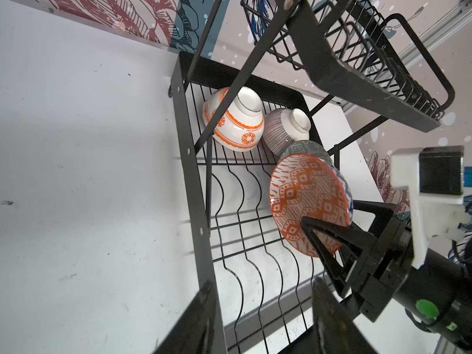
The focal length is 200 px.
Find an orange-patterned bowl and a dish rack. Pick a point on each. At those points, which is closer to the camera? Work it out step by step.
Orange-patterned bowl: at (310, 191), depth ≈ 27.1 cm
Dish rack: at (262, 275), depth ≈ 30.3 cm
Compare the depths: 27.1 < 30.3
Answer: orange-patterned bowl
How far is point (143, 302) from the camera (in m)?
0.215
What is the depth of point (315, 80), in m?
0.117
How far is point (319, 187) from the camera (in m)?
0.260
